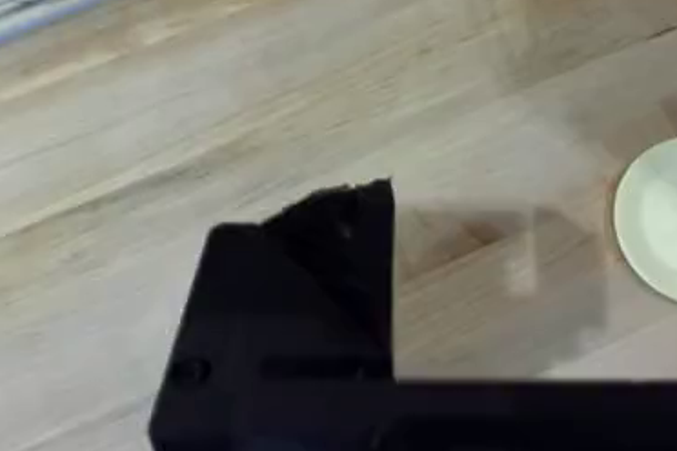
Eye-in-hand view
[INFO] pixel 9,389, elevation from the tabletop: 0.0 centimeters
